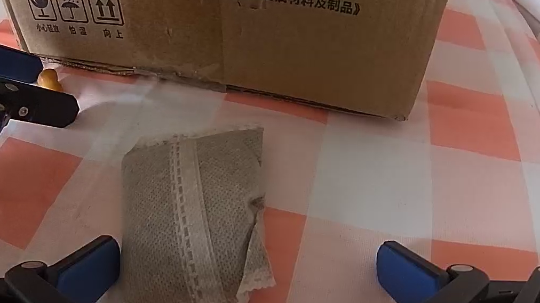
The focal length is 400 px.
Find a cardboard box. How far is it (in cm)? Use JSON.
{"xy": [338, 37], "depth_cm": 16.9}
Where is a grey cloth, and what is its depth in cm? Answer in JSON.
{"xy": [193, 253], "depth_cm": 13.5}
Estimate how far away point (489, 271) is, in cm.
14.1
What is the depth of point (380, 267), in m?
0.135
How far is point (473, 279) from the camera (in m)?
0.080
